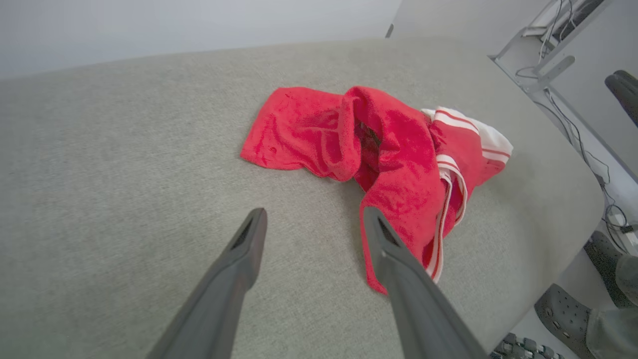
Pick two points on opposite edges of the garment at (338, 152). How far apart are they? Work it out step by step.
Actual size ≈ 24.6 cm
Edges: (262, 108), (458, 223)
Apparent size = √((458 − 262)² + (223 − 108)²) = 227 px
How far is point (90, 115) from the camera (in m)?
0.250
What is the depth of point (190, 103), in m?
0.282
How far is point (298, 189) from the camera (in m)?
0.253
